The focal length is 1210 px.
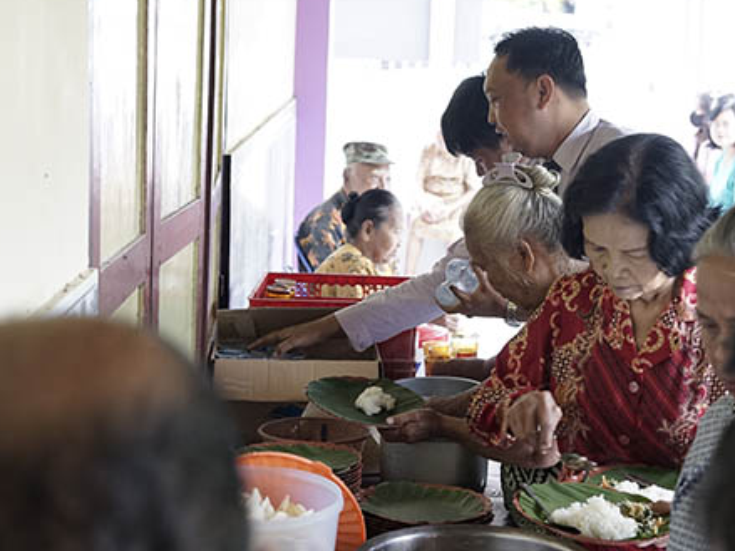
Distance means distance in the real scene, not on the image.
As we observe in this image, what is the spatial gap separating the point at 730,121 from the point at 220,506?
26.8 feet

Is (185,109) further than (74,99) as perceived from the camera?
Yes

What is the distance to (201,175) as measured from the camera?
3.51 meters

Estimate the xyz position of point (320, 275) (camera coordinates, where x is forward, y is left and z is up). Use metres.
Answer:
(3.81, 0.15, 0.00)

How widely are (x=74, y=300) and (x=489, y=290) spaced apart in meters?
1.39

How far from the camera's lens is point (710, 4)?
11.3 m

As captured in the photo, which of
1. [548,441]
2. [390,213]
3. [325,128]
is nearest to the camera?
[548,441]

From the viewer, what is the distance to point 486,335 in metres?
5.17

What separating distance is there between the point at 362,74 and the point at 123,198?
872cm

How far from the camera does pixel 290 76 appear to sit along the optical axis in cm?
779

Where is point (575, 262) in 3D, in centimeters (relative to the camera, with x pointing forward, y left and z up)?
(266, -46, 3)

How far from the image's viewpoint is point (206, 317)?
12.2ft

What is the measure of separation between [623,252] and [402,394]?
2.30 ft

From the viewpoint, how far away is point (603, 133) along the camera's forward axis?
2949mm

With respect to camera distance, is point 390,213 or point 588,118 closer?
point 588,118

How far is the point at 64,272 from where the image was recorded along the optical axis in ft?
5.70

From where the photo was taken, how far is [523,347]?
7.77ft

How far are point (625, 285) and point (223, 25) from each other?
210 centimetres

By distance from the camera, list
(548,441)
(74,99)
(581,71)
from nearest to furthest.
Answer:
(74,99), (548,441), (581,71)

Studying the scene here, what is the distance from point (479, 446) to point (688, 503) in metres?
0.98

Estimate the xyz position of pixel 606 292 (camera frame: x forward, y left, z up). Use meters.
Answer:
(2.22, -0.44, -0.03)

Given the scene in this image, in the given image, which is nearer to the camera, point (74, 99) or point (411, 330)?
point (74, 99)

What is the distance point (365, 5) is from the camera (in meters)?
10.9
